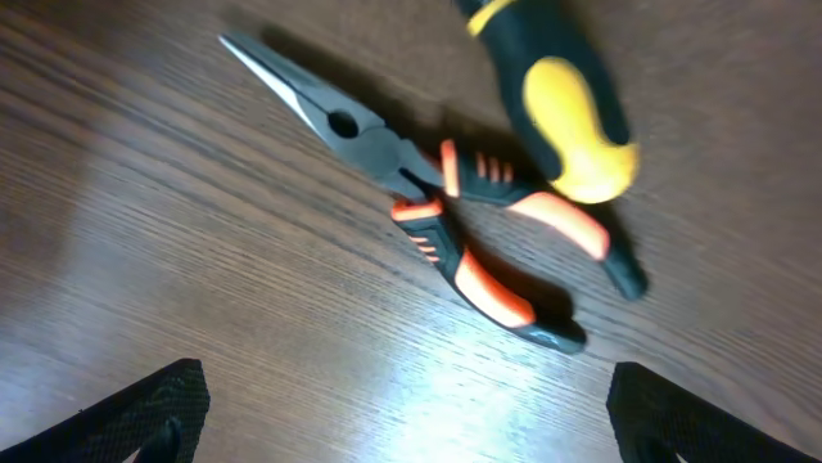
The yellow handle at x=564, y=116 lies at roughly 11cm from the camera.
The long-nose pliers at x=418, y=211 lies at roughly 14cm from the camera.
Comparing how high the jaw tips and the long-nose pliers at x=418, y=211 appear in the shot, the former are lower.
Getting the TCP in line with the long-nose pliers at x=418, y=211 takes 0cm right and 2cm up.
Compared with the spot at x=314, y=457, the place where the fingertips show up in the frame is higher.
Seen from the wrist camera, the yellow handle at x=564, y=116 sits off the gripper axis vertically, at 5cm up.
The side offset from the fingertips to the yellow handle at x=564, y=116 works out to 4cm right.
